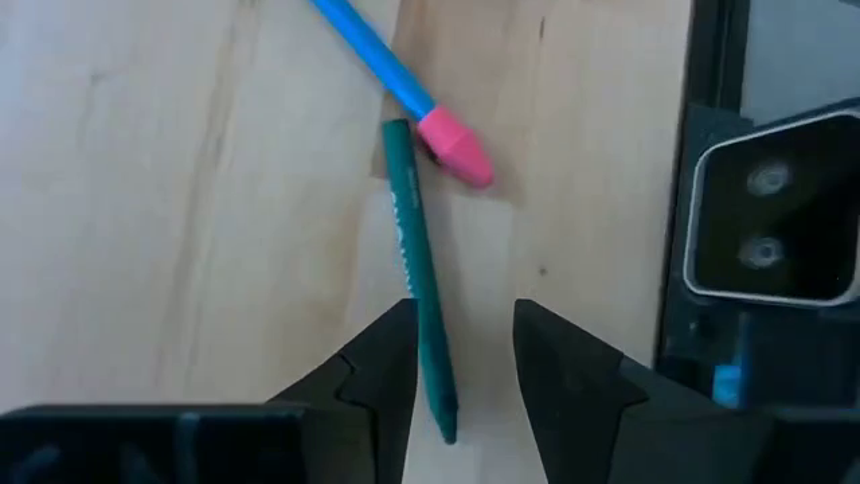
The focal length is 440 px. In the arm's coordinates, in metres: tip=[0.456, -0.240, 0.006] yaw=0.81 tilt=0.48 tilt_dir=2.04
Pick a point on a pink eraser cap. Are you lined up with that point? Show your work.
Pink eraser cap: at (452, 140)
Going straight down, the gripper lands at: (460, 318)
Error right in the image ≈ -0.004 m
Error up in the image ≈ 0.048 m
Image right, in the arm's axes = (cos(yaw), sin(yaw)) = (cos(0.81), sin(0.81)) = (0.689, 0.724)
Image up, in the arm's axes = (-sin(yaw), cos(yaw)) = (-0.724, 0.689)
Move = error right * image right + error up * image up = -0.004 * (0.689, 0.724) + 0.048 * (-0.724, 0.689) = (-0.038, 0.030) m
Target = tip + move = (0.456, -0.240) + (-0.038, 0.030) = (0.418, -0.210) m
Distance to move = sqrt((-0.038)^2 + 0.030^2) = 0.048 m
Lined up (within 0.02 m)? 0.048 >= 0.02, so no
